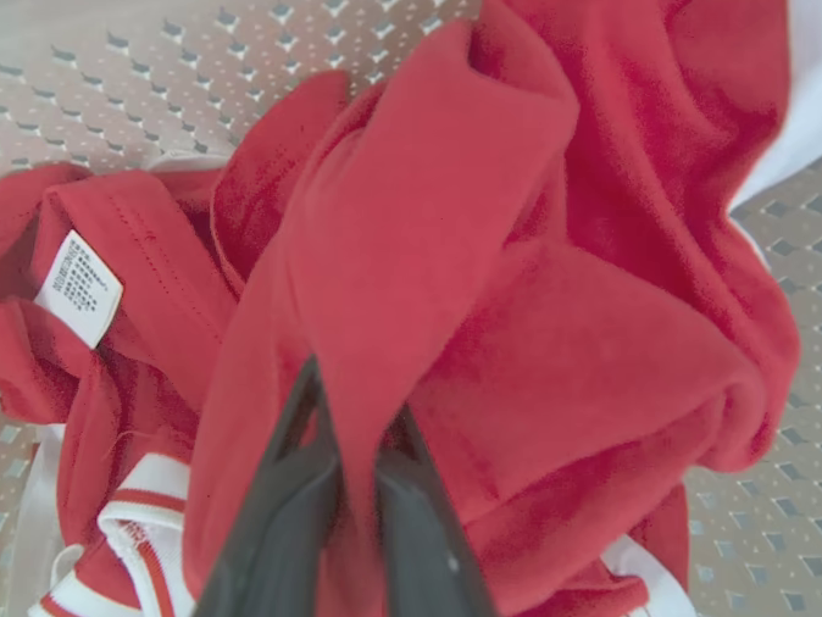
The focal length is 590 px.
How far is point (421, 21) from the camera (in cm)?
14.9
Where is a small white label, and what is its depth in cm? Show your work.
Position in the image: (81, 287)
Endpoints: (52, 263), (114, 317)
Span in pixels = √((114 - 52)² + (317 - 263)²) = 82 px
Actual span ≈ 2.6 cm
Depth = focal length × actual span / span in pixels = 590 × 2.6 / 82 = 18.7 cm
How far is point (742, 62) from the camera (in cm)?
11.5
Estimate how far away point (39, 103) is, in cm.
14.3
